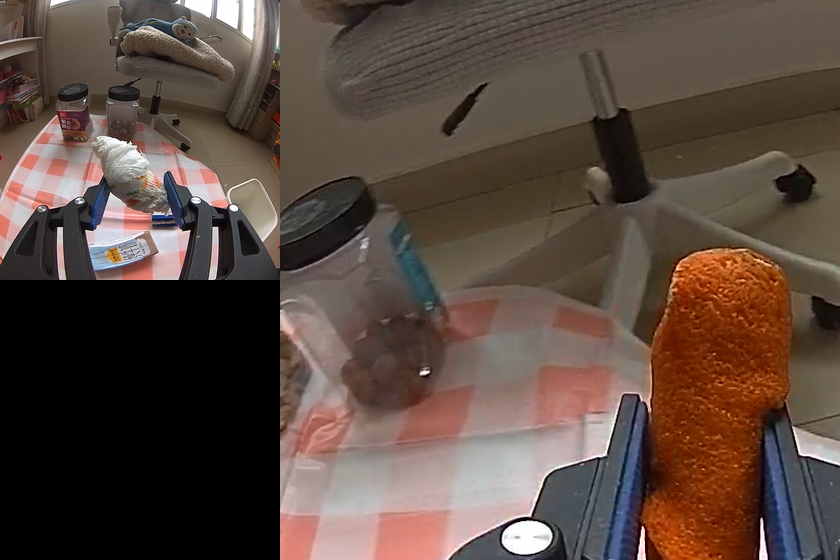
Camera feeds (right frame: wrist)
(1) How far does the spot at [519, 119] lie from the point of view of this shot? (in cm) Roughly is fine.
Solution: 131 cm, roughly.
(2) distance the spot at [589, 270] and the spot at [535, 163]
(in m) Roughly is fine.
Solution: 0.50 m or so.
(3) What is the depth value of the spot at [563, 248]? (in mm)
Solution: Its depth is about 873 mm.
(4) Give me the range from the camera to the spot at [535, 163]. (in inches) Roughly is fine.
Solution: 53 in or so.
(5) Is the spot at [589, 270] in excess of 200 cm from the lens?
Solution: no
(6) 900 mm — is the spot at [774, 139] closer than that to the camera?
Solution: no
